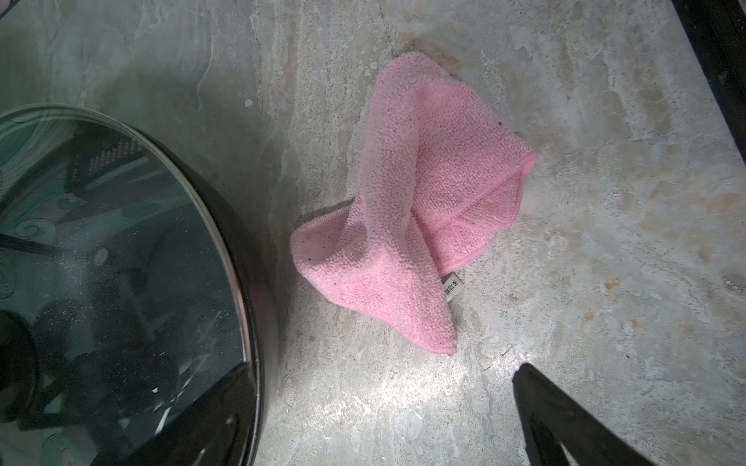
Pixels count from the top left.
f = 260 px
How far is the black frying pan @ column 251, row 282 laterally from where the fingertips are (centimeters)?
Answer: left by 8.4 centimeters
